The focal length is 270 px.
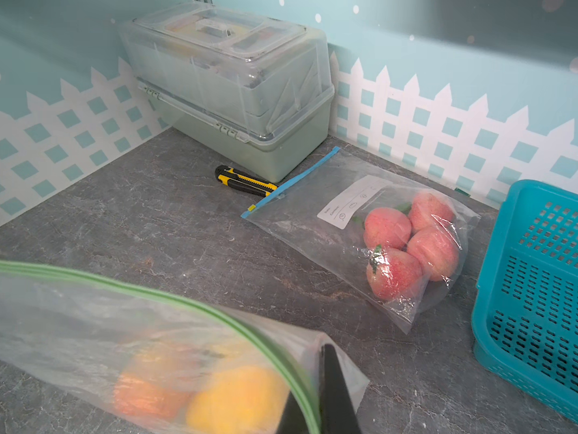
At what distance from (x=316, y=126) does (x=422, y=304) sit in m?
0.375

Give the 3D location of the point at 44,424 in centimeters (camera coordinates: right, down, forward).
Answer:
(-28.8, 23.1, 35.8)

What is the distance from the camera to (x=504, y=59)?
376 mm

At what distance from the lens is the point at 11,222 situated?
583 mm

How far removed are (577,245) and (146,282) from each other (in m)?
0.656

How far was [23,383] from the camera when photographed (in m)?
0.390

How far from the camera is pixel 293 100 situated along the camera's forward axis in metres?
0.481

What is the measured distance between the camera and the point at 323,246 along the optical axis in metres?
0.460

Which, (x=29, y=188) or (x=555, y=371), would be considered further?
(x=29, y=188)

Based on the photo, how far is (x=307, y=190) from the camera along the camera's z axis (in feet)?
1.784

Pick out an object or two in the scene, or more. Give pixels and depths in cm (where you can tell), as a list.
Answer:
- lidded plastic box [229, 86]: 45.3 cm
- green zipper [186, 301]

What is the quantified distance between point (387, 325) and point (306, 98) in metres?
0.383

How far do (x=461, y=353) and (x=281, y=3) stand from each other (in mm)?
685

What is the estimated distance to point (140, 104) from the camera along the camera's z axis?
73.4 cm

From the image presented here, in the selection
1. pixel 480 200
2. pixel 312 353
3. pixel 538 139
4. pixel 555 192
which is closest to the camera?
pixel 312 353

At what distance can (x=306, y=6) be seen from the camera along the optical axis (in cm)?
55.1

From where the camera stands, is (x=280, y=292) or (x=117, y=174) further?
(x=117, y=174)

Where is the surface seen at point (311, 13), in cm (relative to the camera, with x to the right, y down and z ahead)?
(4.9, -38.4, 55.2)
